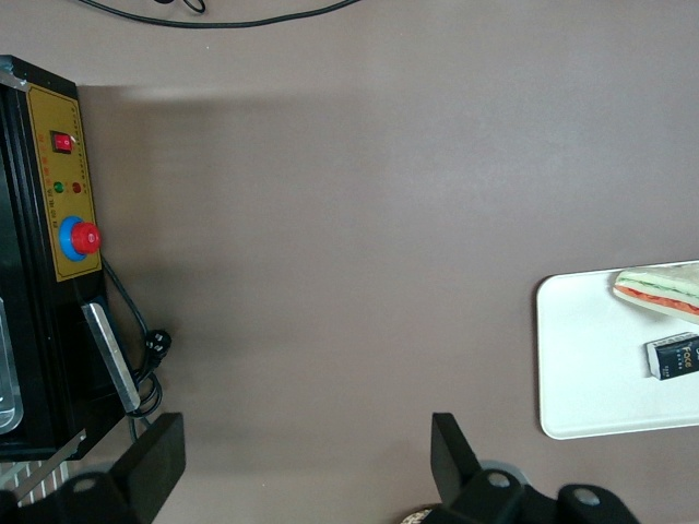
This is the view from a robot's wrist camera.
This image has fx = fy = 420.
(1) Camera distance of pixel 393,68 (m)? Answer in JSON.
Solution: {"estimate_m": 0.561}
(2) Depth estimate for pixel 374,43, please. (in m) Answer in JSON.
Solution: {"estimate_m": 0.556}
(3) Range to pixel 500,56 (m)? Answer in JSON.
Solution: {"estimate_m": 0.564}
